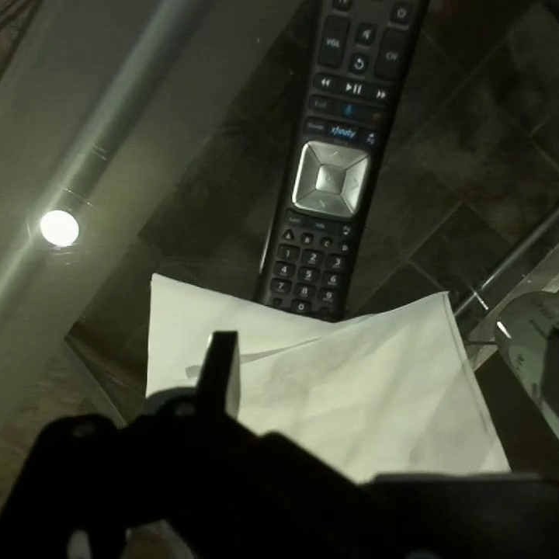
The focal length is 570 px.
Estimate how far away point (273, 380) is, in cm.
34.1
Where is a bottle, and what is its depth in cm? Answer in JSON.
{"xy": [525, 334], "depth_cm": 31.3}
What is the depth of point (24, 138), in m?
0.30
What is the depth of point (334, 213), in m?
0.29
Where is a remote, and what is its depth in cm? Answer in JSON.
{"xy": [341, 136], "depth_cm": 26.9}
